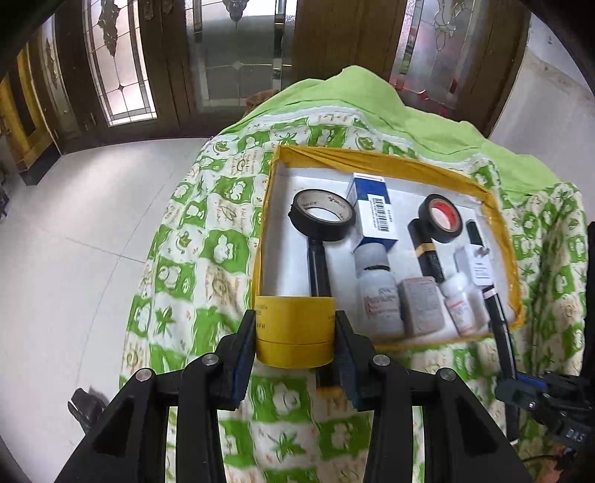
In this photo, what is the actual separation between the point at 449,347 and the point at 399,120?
1.141ft

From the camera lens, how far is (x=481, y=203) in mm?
232

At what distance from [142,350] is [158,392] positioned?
0.398ft

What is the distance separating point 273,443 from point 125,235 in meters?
0.954

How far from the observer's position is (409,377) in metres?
0.070

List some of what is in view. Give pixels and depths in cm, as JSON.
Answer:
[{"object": "yellow tape roll", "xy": [293, 329], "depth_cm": 9.3}, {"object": "blue-white box", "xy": [374, 212], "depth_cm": 19.2}, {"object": "yellow-edged tray", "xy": [376, 162], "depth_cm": 22.2}]

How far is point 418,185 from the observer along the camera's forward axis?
9.50 inches

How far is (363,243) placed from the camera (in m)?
0.187

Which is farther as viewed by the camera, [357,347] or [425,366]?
[425,366]

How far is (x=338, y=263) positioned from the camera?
0.204m

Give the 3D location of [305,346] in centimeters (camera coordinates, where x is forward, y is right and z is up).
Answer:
(9.3, 0.5, -3.9)

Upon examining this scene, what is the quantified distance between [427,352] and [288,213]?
19.2 centimetres

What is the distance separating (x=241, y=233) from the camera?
202 millimetres

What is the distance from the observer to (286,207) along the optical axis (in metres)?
0.226

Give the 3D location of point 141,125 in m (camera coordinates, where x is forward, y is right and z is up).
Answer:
(1.023, -0.964, 0.826)

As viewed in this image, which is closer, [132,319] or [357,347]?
[357,347]

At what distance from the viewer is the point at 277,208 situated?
0.219 metres

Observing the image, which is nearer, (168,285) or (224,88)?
(168,285)
